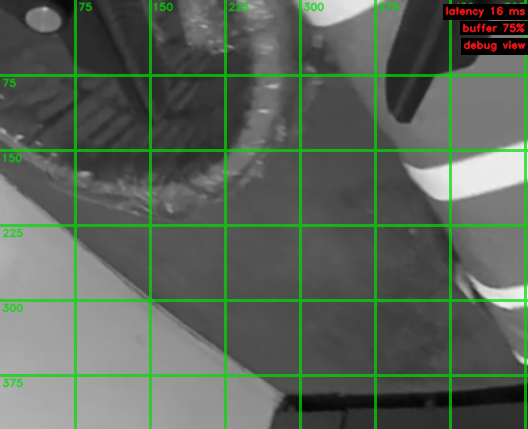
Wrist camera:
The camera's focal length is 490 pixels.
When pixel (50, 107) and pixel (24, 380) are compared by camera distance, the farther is pixel (24, 380).
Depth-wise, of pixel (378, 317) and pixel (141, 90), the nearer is pixel (141, 90).
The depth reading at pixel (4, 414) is 1.21 m.
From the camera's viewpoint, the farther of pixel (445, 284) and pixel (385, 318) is pixel (385, 318).
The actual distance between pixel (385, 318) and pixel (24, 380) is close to 1.11 m.
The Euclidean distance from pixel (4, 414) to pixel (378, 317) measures 1.16 m.
